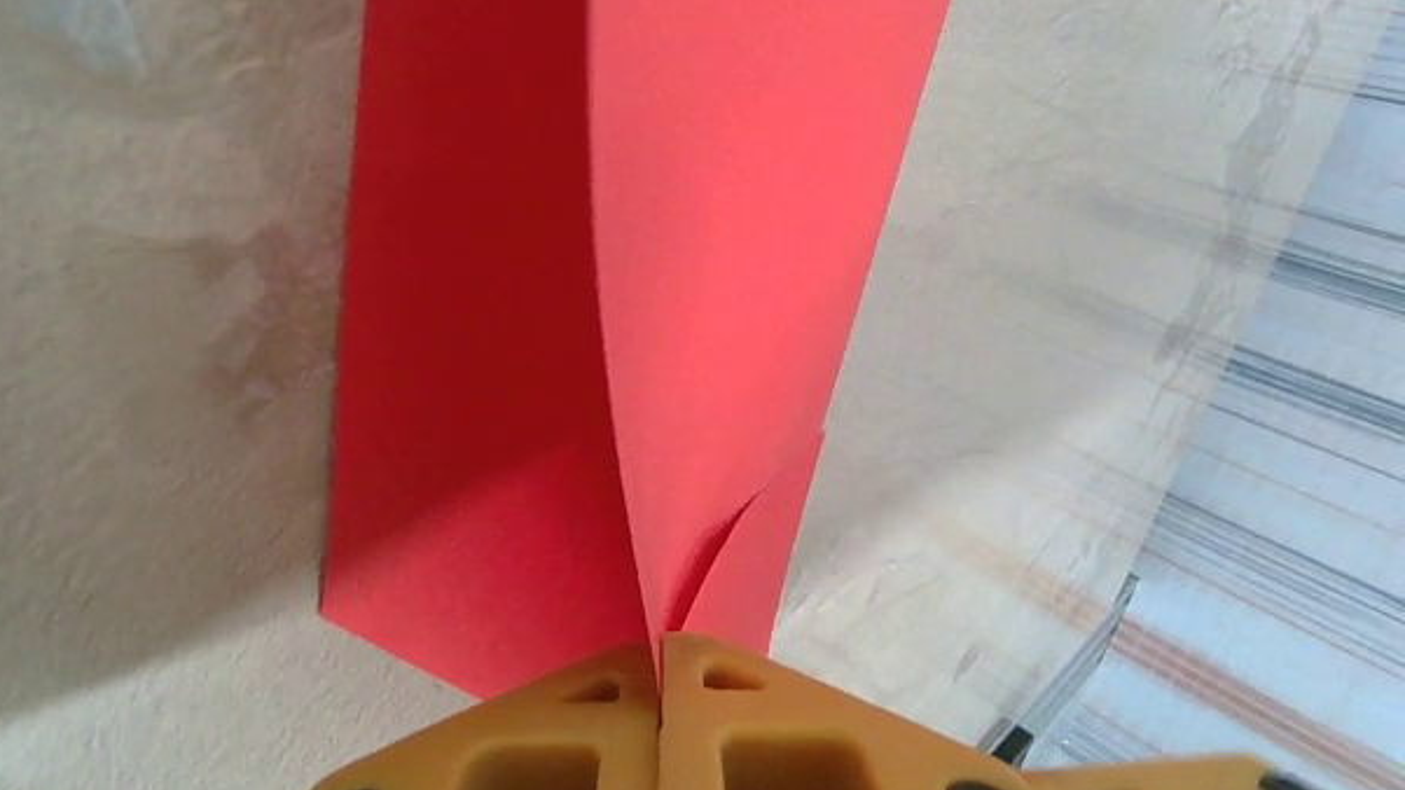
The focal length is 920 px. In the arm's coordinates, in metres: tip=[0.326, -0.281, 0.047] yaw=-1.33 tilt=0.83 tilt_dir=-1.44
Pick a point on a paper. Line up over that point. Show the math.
Paper: pixel (704, 141)
Where the gripper would land: (569, 611)
Offset right in the picture ≈ 0.030 m
Offset up in the picture ≈ 0.045 m
Picture right, in the arm's axes = (cos(yaw), sin(yaw)) = (cos(-1.33), sin(-1.33)) = (0.238, -0.971)
Picture up, in the arm's axes = (-sin(yaw), cos(yaw)) = (0.971, 0.238)
Move = offset right × picture right + offset up × picture up = 0.030 × (0.238, -0.971) + 0.045 × (0.971, 0.238) = (0.051, -0.018) m
Target = tip + move = (0.326, -0.281) + (0.051, -0.018) = (0.377, -0.299) m
Length of the move = √(0.051² + (-0.018)²) = 0.054 m
Lined up before moving (within 0.02 m)? 0.054 ≥ 0.02, so no
